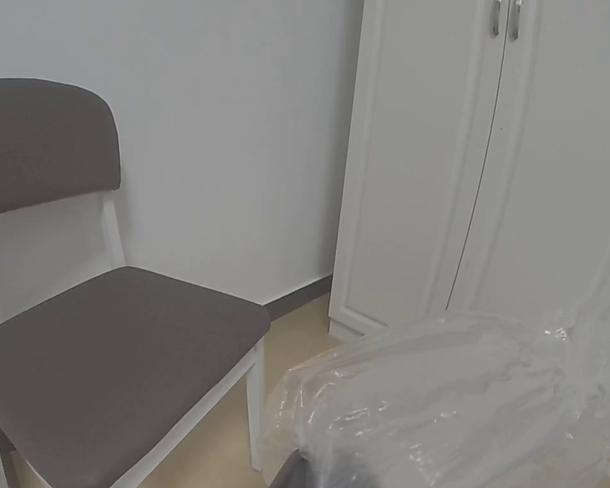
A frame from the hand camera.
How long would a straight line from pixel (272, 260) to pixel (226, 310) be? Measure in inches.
27
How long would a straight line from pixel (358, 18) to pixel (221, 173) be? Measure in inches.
32
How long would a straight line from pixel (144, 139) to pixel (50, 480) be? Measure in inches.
28
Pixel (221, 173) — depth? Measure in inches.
36
